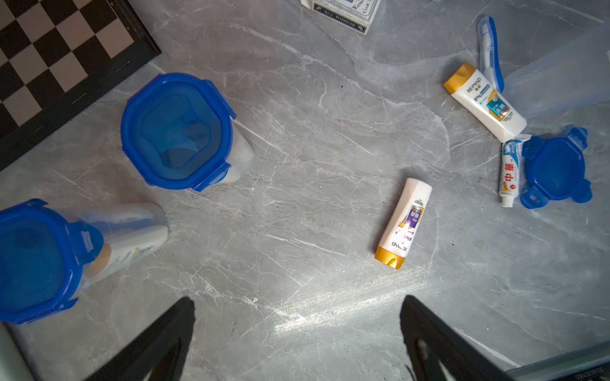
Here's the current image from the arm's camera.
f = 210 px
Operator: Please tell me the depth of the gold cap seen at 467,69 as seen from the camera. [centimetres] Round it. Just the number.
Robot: 30
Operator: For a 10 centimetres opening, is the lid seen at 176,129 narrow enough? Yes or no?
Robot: yes
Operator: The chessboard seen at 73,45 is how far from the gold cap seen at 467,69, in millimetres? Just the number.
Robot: 524
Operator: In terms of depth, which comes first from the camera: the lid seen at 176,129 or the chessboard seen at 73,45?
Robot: lid
